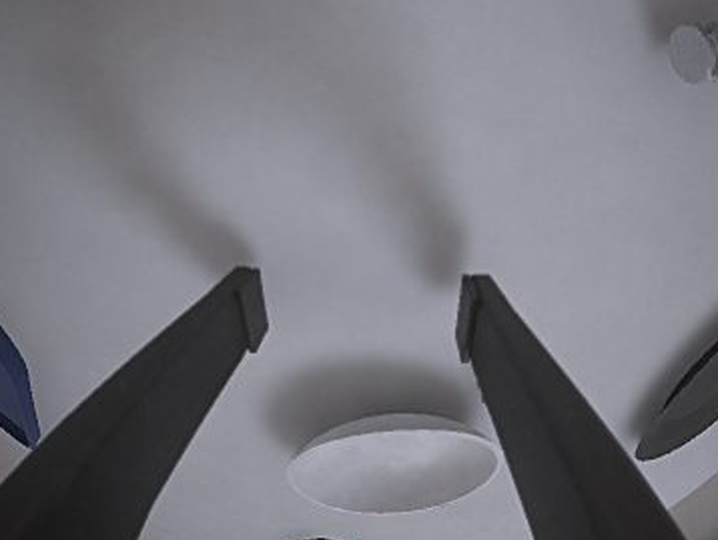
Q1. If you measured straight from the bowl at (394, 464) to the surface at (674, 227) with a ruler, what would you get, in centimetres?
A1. The distance is about 18.4 cm.

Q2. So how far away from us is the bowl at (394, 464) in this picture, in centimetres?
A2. I'd say 18.0 cm.

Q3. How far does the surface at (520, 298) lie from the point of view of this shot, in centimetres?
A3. Its depth is about 12.2 cm.

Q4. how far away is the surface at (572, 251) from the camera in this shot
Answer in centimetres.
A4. It's about 11.1 cm away.

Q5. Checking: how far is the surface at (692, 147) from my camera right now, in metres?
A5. Estimated at 0.087 m.

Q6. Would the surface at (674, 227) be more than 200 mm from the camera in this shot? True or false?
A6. False

